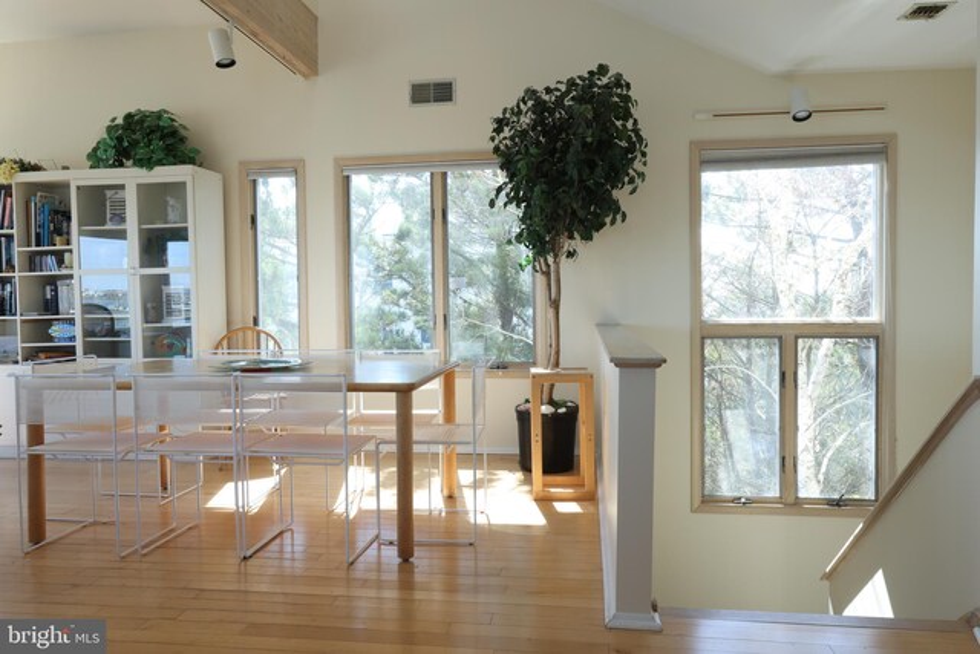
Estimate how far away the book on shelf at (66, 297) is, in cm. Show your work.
Edges: (65, 279), (67, 315)
Physical span ≈ 24.8 cm
Span in the image = √((67 − 65)² + (315 − 279)²) = 36 px
Focal length ≈ 630 px
Distance = focal length × physical span / span in the image = 630 × 24.8 / 36 = 434.0 cm
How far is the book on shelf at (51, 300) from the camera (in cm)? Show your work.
Edges: (51, 282), (50, 314)
Physical span ≈ 22.9 cm
Span in the image = √((51 − 50)² + (314 − 282)²) = 32 px
Distance = focal length × physical span / span in the image = 630 × 22.9 / 32 = 450.8 cm
